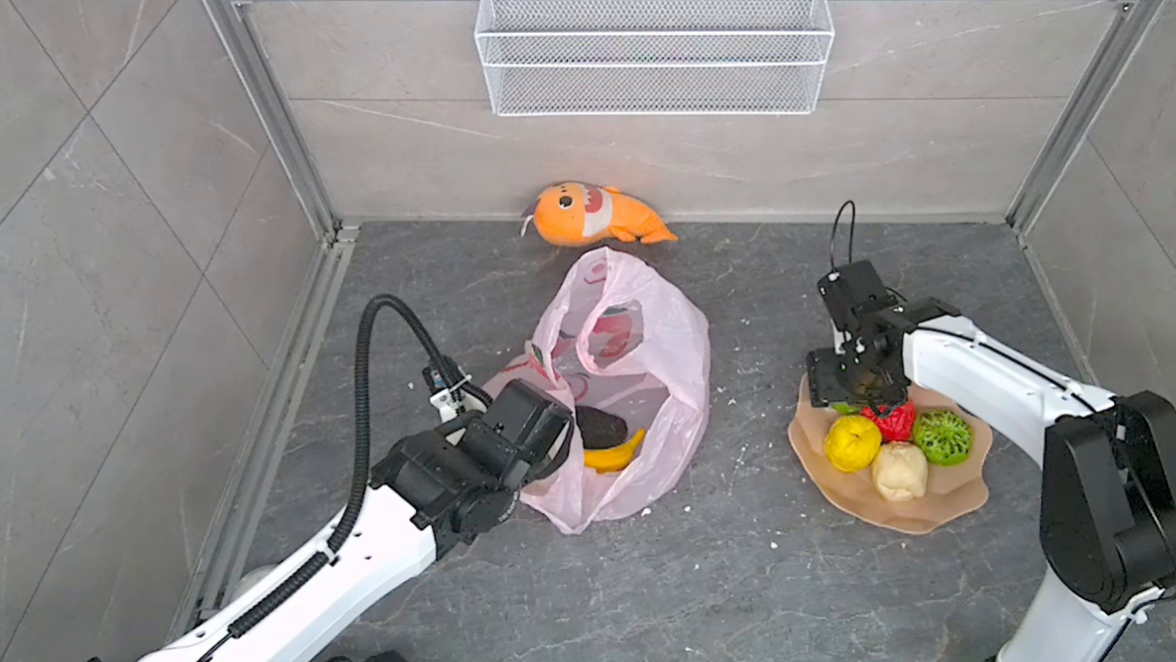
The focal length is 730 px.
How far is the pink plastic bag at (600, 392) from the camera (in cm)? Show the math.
Edge pixels: (554, 521), (647, 264)
Physical span ≈ 30.6 cm
Apparent span = √((647 - 554)² + (521 - 264)²) = 273 px
Depth = focal length · physical span / apparent span = 730 · 30.6 / 273 = 81.8 cm
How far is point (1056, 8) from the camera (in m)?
0.982
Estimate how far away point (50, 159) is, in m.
0.694
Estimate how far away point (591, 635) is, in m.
0.820
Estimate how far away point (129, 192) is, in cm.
79.9
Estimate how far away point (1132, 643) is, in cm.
81.6
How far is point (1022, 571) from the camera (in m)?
0.866
